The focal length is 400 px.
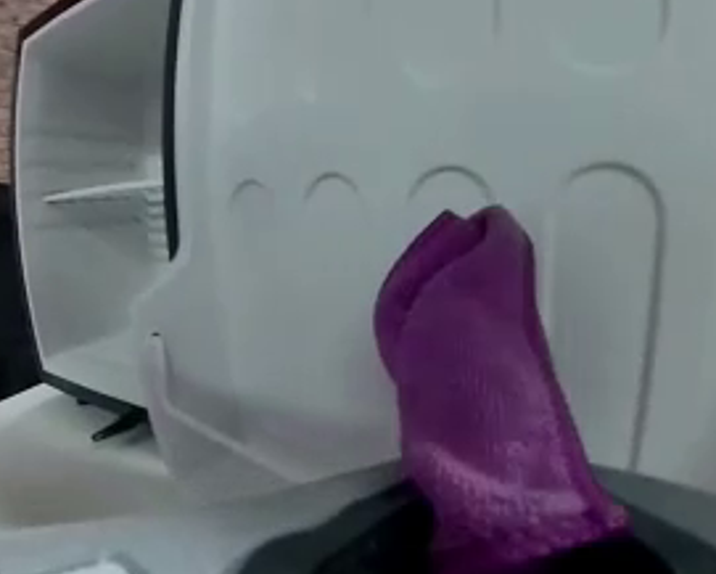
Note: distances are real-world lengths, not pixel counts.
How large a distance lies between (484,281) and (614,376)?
0.225 feet

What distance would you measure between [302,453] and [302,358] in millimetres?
63

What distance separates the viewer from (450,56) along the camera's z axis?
0.438ft

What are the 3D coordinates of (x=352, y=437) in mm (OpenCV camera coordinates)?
(-5, 77, 205)

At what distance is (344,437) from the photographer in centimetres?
20.9

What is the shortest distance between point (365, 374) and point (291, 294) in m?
0.06

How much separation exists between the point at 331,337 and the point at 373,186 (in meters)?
0.08

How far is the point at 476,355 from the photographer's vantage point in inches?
3.50

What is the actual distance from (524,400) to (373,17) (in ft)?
0.52

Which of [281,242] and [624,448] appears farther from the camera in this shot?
[281,242]

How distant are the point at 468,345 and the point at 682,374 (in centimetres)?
8.3

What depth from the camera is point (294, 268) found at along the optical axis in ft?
0.67

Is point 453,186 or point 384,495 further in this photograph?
point 453,186

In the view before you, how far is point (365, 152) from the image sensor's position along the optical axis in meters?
0.17

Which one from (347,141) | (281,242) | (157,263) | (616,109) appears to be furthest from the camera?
(157,263)

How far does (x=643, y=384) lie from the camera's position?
11.2cm

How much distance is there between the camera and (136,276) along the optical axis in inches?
24.30

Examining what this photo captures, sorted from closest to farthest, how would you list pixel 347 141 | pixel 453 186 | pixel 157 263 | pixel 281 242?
pixel 453 186
pixel 347 141
pixel 281 242
pixel 157 263

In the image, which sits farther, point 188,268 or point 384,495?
point 188,268

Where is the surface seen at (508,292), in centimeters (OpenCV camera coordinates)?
(3.7, 0.2, 9.4)

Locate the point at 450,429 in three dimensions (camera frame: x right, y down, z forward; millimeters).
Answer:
(19, 32, 86)

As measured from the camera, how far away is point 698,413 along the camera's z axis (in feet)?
0.33

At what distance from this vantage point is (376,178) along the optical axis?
165 millimetres
